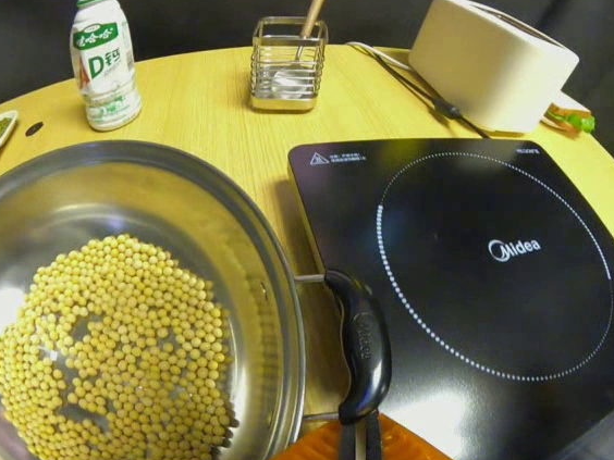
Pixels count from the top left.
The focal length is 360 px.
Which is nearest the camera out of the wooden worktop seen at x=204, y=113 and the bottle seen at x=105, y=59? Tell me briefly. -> The bottle is the nearer one.
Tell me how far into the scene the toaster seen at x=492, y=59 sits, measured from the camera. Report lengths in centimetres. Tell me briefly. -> The depth is 30.1 centimetres.
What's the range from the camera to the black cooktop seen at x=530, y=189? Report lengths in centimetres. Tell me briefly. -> 24.1 centimetres, roughly.
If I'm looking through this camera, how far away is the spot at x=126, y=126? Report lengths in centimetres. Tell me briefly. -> Around 34.7 centimetres.
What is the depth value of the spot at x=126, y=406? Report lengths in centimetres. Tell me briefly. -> About 15.7 centimetres from the camera.
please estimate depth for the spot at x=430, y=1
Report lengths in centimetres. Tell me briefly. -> Approximately 55.8 centimetres.
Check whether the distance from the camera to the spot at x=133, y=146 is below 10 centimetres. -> No.
